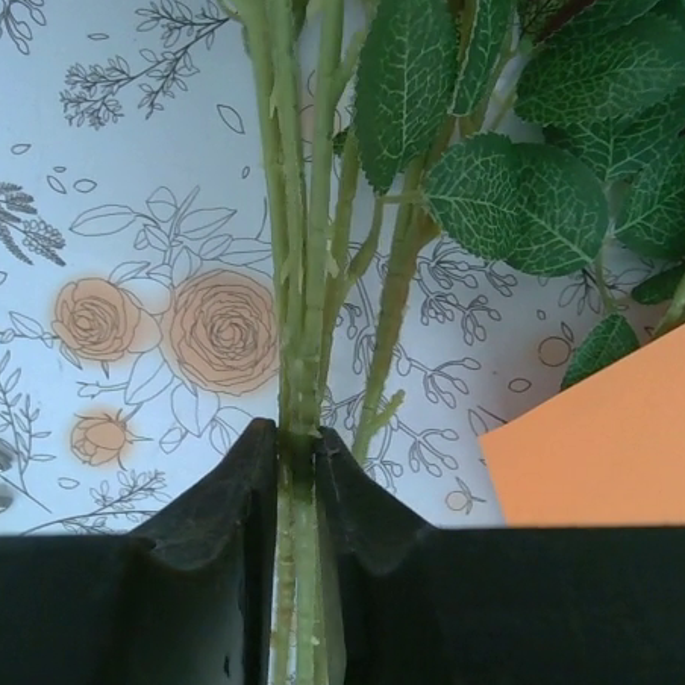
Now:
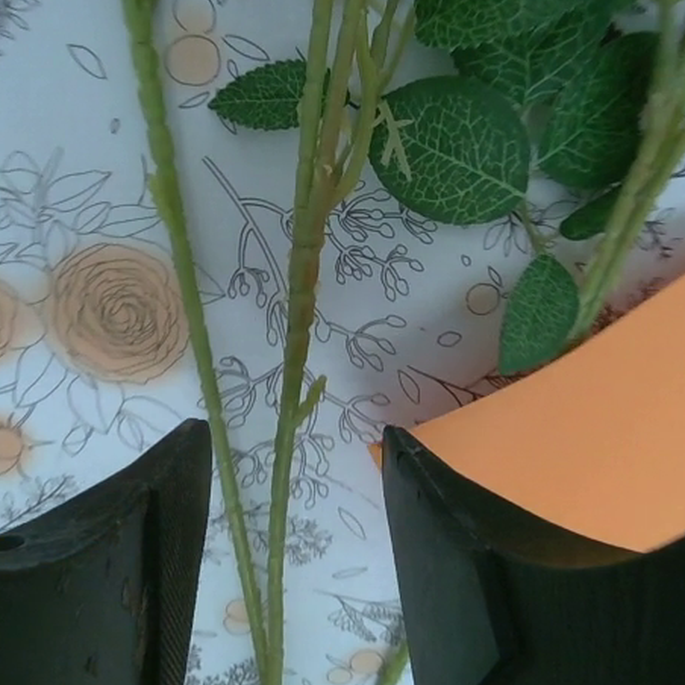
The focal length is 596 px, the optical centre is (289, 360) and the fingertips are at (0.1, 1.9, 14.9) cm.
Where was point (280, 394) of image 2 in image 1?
[359, 419]
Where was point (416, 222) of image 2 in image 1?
[498, 276]
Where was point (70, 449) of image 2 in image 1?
[165, 447]
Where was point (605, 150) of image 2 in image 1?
[679, 226]
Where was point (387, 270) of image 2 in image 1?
[467, 316]
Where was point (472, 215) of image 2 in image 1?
[539, 268]
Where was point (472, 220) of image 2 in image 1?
[539, 272]
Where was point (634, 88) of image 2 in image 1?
out of view
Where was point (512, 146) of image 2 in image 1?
[591, 216]
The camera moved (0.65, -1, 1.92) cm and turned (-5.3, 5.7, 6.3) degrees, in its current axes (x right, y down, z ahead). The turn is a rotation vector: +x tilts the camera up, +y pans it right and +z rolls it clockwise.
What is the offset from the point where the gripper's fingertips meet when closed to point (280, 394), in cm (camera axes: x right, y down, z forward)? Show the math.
Match in image 1: (359, 419)
Lens distortion: small
Corrected for the turn = (359, 419) rotated by (5.3, -5.7, -6.3) degrees = (302, 359)
Parallax in y = 359 − 394 = -35 px
Pixels from centre = 359 − 360 = -1 px
Depth = (focal length × move down − pixels from centre × move ahead) ÷ parallax = (596 × (-1) − (-1) × 1.92) ÷ (-35) = (-596 − (-1.92)) ÷ (-35) = -594.08 ÷ (-35) = 17.0 cm
Right of the camera = (x − centre x) × depth ÷ focal length = (280 − 289) × 17.0 ÷ 596 = -0.3 cm
Down from the camera = (y − centre y) × depth ÷ focal length = (394 − 360) × 17.0 ÷ 596 = 1.0 cm
Offset = (right, down, depth) − fingertips = (-0.3, 1.0, 17.0) − (0.1, 1.9, 14.9) = (-0.4, -0.9, 2.1) cm
Between the fingers? no
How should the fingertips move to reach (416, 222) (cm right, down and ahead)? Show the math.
Match in image 1: (498, 276)
Lens distortion: small
Corrected for the turn = (498, 276) rotated by (5.3, -5.7, -6.3) degrees = (424, 203)
Parallax in y = 203 − 222 = -19 px
Pixels from centre = 203 − 360 = -157 px
Depth = (focal length × move down − pixels from centre × move ahead) ÷ parallax = (596 × (-1) − (-157) × 1.92) ÷ (-19) = (-596 − (-301.44)) ÷ (-19) = -294.56 ÷ (-19) = 15.5 cm
Right of the camera = (x − centre x) × depth ÷ focal length = (416 − 289) × 15.5 ÷ 596 = 3.3 cm
Down from the camera = (y − centre y) × depth ÷ focal length = (222 − 360) × 15.5 ÷ 596 = -3.6 cm
Offset = (right, down, depth) − fingertips = (3.3, -3.6, 15.5) − (0.1, 1.9, 14.9) = (3.2, -5.5, 0.6) cm
Between the fingers? no
